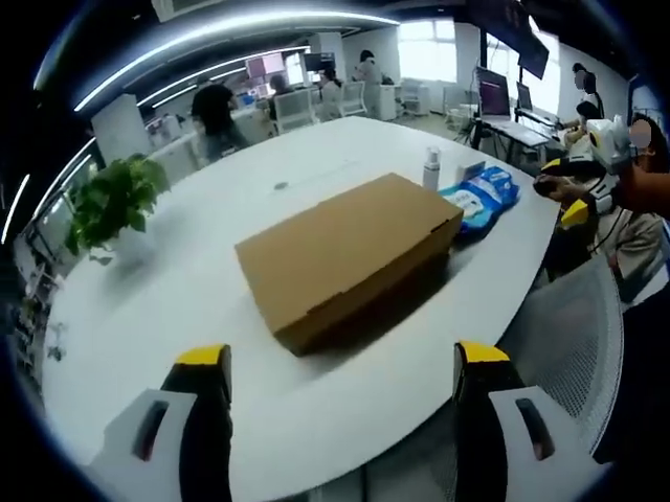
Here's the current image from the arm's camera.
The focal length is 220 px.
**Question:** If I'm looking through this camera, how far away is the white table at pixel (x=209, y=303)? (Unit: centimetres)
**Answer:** 33 cm

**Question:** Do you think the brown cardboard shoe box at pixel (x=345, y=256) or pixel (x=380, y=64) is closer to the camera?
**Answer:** The brown cardboard shoe box at pixel (x=345, y=256)

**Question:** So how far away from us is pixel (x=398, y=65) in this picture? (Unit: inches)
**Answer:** 146 in

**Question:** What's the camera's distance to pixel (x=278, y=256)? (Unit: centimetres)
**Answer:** 26 cm

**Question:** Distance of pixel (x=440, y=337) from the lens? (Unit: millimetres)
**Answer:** 252 mm

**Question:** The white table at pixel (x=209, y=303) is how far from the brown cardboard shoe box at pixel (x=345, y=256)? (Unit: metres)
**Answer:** 0.26 m

